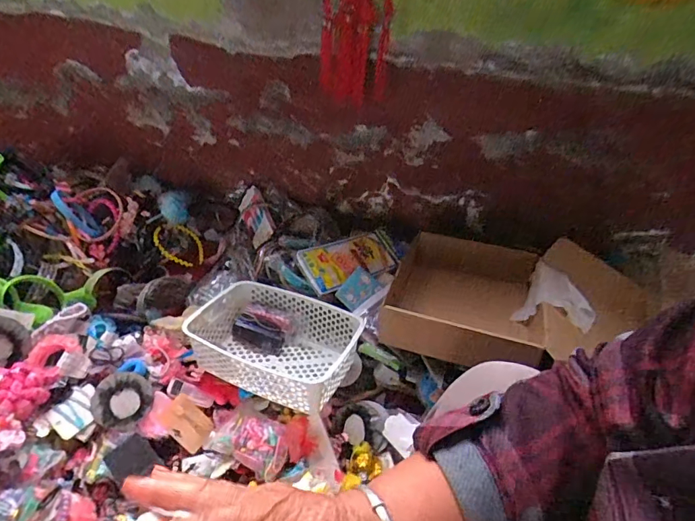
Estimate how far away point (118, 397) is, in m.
0.776
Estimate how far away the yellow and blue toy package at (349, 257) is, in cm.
100.6
